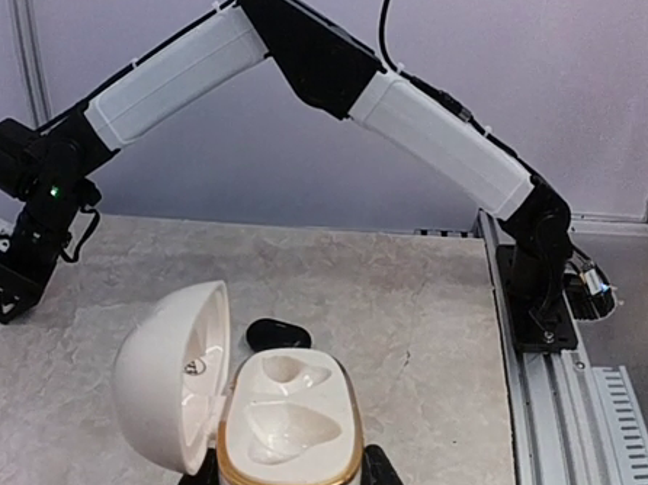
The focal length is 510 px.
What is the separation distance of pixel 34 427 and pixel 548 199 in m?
0.536

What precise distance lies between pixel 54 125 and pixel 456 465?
48.1cm

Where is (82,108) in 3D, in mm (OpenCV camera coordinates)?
(-225, -125, 431)

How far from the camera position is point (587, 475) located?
0.350 metres

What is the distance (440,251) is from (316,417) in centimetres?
60.9

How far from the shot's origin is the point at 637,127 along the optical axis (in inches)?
25.45

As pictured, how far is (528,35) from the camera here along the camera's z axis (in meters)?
0.618

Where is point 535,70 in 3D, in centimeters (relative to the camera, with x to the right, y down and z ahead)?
(29.4, -23.1, 63.9)

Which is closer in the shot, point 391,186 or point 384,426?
point 384,426

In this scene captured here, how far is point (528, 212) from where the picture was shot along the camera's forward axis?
47.9cm

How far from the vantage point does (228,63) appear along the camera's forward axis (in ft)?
1.349

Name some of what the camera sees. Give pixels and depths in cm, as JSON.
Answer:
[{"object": "open white case", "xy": [279, 424], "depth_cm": 7.5}]

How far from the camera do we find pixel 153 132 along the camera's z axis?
2.576 ft

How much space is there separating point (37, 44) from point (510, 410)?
0.871m

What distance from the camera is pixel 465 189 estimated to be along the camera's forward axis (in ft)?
1.538

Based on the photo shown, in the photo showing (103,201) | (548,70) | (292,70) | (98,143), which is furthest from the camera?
(103,201)

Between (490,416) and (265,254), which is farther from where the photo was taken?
(265,254)

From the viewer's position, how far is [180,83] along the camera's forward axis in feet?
1.373
